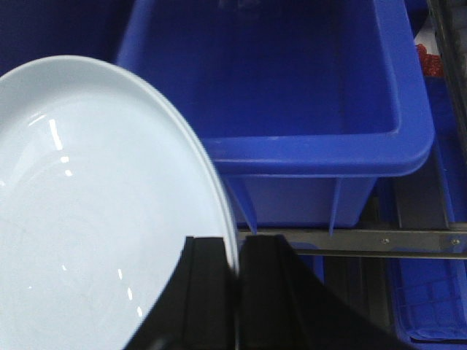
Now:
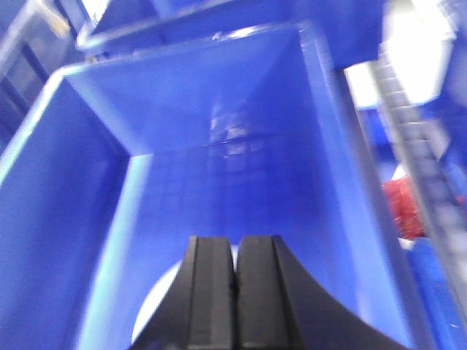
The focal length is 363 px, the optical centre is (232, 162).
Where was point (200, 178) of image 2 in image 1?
out of view
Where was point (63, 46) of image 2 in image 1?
out of view
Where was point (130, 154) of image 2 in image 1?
out of view
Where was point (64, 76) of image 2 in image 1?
out of view
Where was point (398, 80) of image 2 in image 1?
out of view
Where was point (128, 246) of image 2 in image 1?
[141, 52]
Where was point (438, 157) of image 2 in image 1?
out of view
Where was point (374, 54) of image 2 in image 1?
out of view
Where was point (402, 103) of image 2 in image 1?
out of view
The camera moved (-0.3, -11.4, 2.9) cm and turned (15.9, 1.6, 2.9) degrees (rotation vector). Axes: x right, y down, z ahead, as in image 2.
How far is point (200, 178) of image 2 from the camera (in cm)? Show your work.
In image 1: out of view, so can't triangulate
Estimated depth ~ 55.1 cm
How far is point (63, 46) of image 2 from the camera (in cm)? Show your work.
In image 1: out of view, so can't triangulate
Estimated depth ~ 70.6 cm
